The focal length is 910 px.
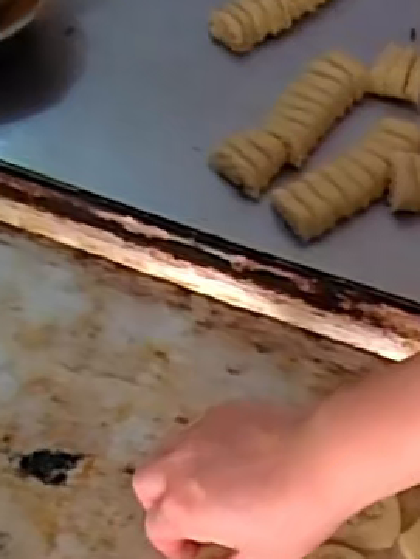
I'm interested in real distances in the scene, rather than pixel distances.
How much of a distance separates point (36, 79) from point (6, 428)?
0.334 meters

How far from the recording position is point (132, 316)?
0.618 metres

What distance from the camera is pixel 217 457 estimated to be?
0.461m

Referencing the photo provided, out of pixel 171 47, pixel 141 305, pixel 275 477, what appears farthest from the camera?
pixel 171 47

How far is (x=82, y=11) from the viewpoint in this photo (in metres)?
0.798

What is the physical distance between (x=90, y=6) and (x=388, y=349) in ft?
1.356

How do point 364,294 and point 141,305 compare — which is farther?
point 141,305

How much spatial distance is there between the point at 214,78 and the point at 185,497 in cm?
42.2

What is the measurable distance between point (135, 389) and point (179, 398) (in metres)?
0.029

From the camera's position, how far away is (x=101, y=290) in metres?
0.630

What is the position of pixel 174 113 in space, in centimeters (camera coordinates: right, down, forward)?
(-2.8, -13.3, 75.1)

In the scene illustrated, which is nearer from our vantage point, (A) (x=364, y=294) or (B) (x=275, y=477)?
(B) (x=275, y=477)

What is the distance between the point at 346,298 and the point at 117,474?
0.181 meters

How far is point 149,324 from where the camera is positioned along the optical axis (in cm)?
61.3

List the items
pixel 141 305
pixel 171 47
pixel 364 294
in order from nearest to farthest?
1. pixel 364 294
2. pixel 141 305
3. pixel 171 47

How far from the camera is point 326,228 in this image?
667 mm

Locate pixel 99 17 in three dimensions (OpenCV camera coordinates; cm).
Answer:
(-9.2, -22.1, 80.0)

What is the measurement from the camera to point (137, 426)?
572mm

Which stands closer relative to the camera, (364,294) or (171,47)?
(364,294)

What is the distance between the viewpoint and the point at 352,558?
515mm

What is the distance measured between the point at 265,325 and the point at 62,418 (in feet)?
0.477

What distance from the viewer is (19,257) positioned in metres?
0.647

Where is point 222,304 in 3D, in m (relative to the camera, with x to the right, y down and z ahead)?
(0.009, 0.017, 0.617)
